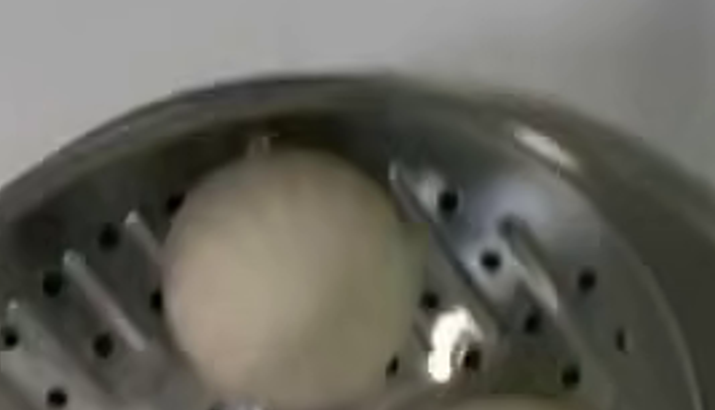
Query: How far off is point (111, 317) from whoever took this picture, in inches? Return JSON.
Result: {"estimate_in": 10.6}
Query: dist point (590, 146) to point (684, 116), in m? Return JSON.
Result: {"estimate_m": 0.269}
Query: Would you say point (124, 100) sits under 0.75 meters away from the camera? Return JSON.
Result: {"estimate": true}
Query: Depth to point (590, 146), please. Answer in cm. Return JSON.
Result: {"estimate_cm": 22.2}
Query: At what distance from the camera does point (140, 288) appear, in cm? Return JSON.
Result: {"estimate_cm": 27.0}
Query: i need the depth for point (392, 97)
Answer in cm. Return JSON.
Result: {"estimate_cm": 21.1}
